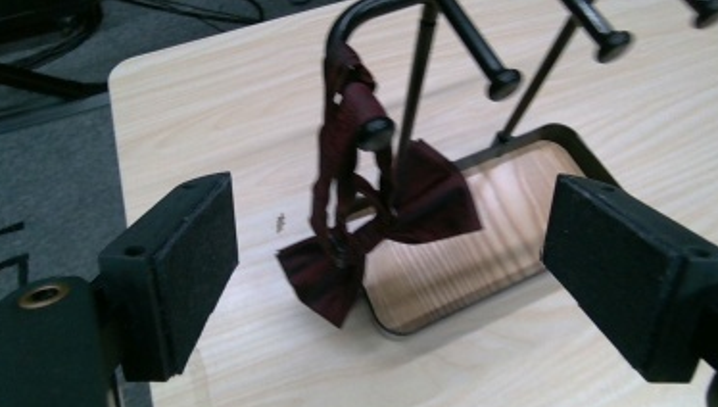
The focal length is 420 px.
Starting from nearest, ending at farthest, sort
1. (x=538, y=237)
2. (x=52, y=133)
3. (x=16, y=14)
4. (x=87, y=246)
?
(x=538, y=237), (x=87, y=246), (x=52, y=133), (x=16, y=14)

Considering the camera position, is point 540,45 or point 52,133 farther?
point 52,133

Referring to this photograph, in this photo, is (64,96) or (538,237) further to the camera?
(64,96)

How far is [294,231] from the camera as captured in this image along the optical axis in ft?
1.035

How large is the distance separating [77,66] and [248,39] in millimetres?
1124

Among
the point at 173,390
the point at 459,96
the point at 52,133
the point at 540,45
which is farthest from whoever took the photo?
the point at 52,133

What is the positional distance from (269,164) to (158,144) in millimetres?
99

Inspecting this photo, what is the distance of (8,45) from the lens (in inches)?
49.92

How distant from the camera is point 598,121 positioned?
35.4cm

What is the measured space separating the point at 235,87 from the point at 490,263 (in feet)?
0.878

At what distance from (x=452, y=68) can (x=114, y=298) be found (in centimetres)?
36.8

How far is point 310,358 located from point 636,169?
293 mm

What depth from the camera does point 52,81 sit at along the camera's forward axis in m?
1.105

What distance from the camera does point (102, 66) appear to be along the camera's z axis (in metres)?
1.226

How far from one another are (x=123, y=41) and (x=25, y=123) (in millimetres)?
362

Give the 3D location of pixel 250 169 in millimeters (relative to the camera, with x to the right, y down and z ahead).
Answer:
(-88, -28, 340)

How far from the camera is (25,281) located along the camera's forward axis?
3.109 ft

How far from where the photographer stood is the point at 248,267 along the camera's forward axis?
0.996ft

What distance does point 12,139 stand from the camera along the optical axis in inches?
44.24

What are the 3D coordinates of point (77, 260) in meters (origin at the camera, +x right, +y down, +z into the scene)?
(-0.649, 0.131, 0.964)

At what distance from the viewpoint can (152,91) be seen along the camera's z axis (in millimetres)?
380

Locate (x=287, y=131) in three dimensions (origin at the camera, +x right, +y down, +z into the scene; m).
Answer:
(-0.061, -0.062, 0.356)

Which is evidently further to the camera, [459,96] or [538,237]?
[459,96]
